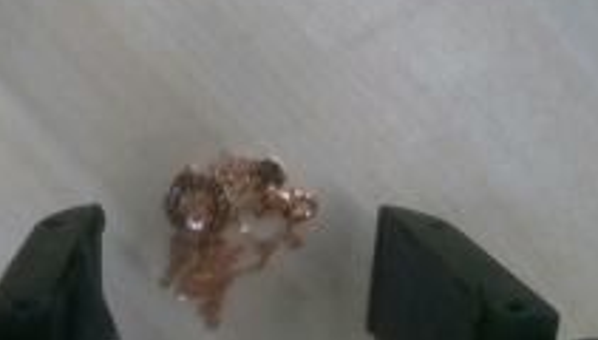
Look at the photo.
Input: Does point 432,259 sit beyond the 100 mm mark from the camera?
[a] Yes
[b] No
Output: [b] No
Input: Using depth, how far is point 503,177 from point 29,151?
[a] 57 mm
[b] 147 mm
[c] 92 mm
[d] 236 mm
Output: [c] 92 mm
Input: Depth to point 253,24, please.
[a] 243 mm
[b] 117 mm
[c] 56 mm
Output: [b] 117 mm
